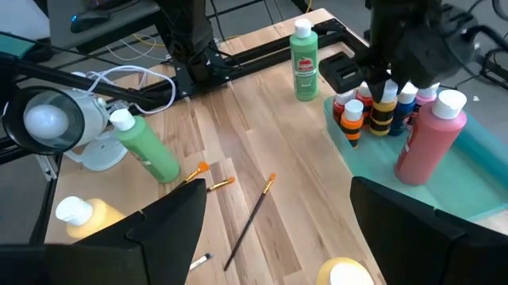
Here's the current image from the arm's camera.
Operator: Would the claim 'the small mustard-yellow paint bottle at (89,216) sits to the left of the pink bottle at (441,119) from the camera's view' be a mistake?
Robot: no
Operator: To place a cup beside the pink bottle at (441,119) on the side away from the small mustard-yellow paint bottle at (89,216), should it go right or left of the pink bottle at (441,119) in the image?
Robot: right
